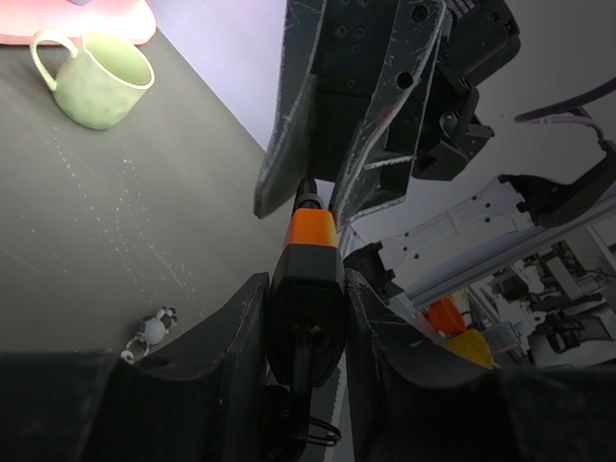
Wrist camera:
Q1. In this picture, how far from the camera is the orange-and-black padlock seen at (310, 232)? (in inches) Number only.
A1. 5.3

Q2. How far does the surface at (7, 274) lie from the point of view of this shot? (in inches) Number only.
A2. 14.0

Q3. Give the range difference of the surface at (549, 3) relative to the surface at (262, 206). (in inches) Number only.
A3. 19.5

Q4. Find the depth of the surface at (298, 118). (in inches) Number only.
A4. 7.8

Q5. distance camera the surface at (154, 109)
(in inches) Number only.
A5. 25.1

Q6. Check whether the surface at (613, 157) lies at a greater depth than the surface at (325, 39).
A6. Yes

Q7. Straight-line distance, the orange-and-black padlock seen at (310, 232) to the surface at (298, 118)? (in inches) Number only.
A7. 3.3

